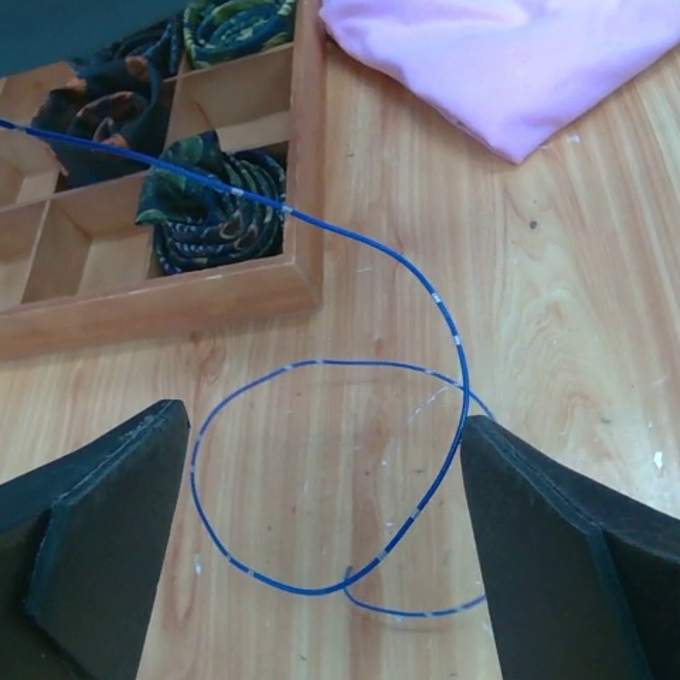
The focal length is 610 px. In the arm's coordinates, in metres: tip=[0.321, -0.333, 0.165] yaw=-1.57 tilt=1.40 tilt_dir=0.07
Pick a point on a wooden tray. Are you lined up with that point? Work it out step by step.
Wooden tray: pixel (0, 269)
Where the gripper would land if it went straight down: (444, 546)
Error right in the image ≈ -0.308 m
Error up in the image ≈ 0.207 m
Image right, in the arm's axes = (cos(yaw), sin(yaw)) = (cos(-1.57), sin(-1.57)) = (0.001, -1.000)
Image up, in the arm's axes = (-sin(yaw), cos(yaw)) = (1.000, 0.001)
Move = error right × image right + error up × image up = -0.308 × (0.001, -1.000) + 0.207 × (1.000, 0.001) = (0.207, 0.308) m
Goal = tip + move = (0.321, -0.333) + (0.207, 0.308) = (0.528, -0.025) m
Length of the move = √(0.207² + 0.308²) = 0.371 m
Lined up (within 0.02 m)? 0.371 ≥ 0.02, so no
